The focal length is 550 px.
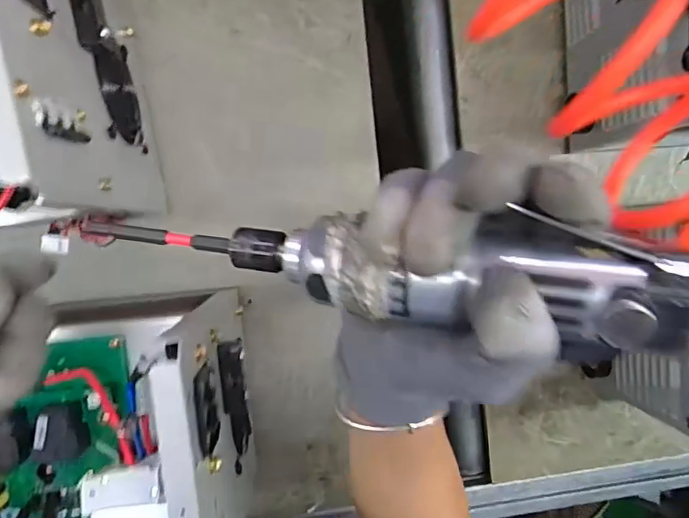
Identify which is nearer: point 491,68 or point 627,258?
point 627,258

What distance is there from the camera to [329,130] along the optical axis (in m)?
0.553

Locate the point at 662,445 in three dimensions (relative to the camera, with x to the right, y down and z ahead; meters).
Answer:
(0.366, 0.214, 0.602)

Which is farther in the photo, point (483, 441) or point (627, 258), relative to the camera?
point (483, 441)

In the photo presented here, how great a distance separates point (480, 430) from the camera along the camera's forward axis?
59.8 centimetres

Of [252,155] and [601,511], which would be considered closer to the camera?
[252,155]

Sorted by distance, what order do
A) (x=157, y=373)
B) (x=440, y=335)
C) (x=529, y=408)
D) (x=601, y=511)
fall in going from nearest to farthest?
(x=440, y=335), (x=157, y=373), (x=529, y=408), (x=601, y=511)

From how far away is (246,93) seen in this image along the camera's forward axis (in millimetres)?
551

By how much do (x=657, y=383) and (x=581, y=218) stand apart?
331 millimetres

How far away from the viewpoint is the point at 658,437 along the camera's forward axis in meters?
0.598

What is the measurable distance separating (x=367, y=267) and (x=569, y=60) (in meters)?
0.449

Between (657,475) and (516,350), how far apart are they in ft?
1.765

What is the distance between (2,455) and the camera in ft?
1.114

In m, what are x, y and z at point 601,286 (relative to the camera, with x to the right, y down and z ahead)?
(0.088, 0.010, 0.183)

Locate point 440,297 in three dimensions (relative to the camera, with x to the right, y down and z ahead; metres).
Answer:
(0.036, 0.015, 0.200)

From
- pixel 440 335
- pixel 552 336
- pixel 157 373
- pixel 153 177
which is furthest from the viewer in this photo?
pixel 153 177

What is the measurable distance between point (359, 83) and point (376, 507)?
1.282ft

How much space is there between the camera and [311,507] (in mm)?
580

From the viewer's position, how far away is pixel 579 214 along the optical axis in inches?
7.34

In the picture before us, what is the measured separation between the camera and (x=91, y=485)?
12.30 inches

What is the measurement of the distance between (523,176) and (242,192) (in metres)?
0.406

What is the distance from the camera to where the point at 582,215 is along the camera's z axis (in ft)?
0.614

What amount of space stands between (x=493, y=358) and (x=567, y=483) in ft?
1.656
